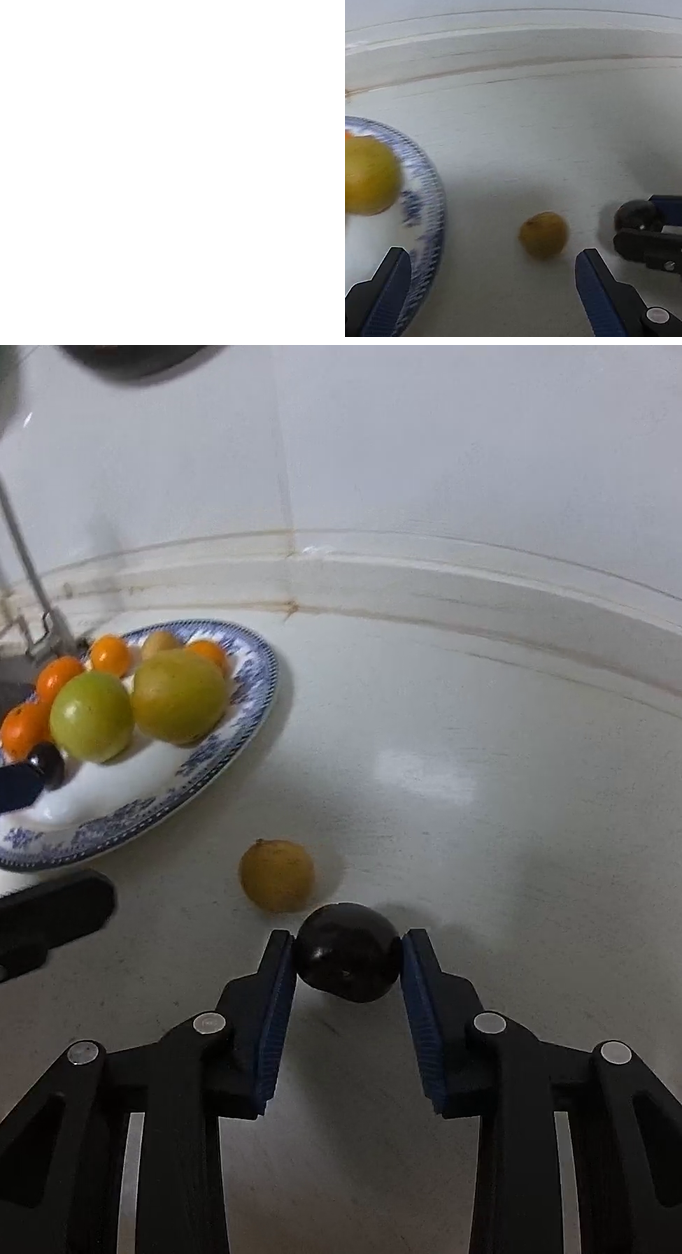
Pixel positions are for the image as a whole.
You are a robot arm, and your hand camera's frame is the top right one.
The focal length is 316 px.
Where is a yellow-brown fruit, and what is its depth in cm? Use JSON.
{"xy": [543, 235], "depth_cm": 16.5}
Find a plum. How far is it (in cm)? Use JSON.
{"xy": [635, 214], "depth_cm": 15.7}
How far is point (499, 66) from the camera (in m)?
0.332
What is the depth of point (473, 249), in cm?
17.9
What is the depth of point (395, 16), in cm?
27.0
